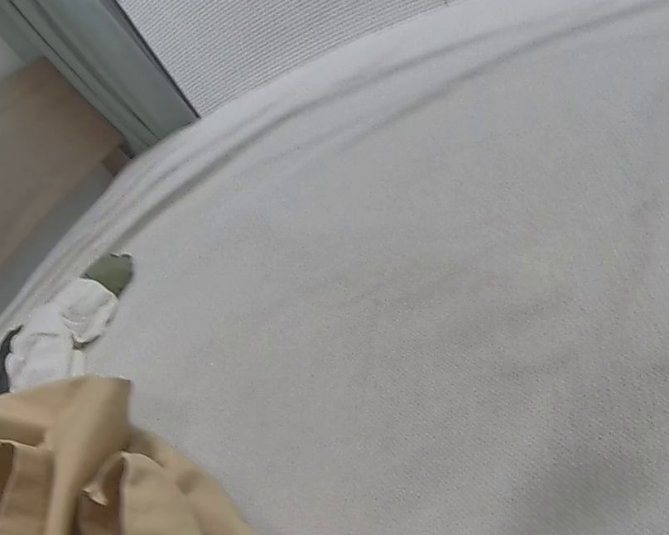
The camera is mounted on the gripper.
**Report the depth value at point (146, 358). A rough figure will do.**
Seen from the camera, point (146, 358) lies at a depth of 36 cm.

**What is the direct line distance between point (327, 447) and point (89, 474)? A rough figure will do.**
The distance from point (327, 447) to point (89, 474) is 12 cm.

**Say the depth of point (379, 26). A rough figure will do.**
From where the picture was taken, point (379, 26) is about 112 cm away.

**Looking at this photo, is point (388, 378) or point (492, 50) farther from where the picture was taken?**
Depth comparison of point (388, 378) and point (492, 50): the farther is point (492, 50).

